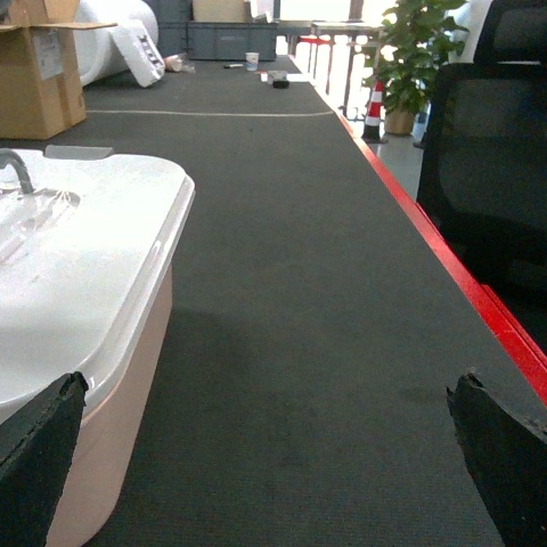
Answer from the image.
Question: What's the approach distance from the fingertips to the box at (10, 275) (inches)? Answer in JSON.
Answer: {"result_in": 6.0}

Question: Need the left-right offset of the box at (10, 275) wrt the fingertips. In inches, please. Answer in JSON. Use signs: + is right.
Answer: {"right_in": -5.3}

